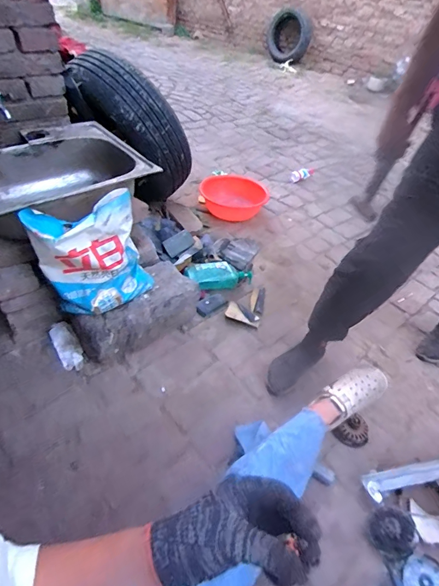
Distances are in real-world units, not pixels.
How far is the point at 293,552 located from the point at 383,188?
100.5 cm

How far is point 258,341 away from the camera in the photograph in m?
1.323

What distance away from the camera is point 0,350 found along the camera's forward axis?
1.147 metres

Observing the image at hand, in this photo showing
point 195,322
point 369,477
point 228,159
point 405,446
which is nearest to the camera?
point 369,477

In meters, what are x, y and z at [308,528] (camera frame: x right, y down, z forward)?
(0.080, 0.210, 0.333)

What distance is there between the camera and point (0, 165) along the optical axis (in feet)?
3.806

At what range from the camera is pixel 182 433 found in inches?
41.67

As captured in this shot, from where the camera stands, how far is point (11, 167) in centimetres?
118.5

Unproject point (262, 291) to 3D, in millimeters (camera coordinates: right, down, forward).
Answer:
(182, -7, 1517)

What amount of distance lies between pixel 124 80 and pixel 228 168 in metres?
1.132

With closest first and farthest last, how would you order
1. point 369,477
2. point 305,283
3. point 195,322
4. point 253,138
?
1. point 369,477
2. point 195,322
3. point 305,283
4. point 253,138

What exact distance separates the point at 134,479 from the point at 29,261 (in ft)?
2.266

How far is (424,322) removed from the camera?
1.472m

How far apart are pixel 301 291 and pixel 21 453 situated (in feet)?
3.760

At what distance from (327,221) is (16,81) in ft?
5.072

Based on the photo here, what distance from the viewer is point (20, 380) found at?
1.098 metres

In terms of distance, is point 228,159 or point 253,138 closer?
point 228,159

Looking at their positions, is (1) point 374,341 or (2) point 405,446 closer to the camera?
(2) point 405,446

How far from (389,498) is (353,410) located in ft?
0.714

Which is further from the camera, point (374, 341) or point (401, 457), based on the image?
point (374, 341)

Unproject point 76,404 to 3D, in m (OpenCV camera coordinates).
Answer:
(-0.410, 0.319, 1.053)

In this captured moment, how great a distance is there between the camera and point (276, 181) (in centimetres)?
226.7

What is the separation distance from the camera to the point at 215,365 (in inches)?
49.02
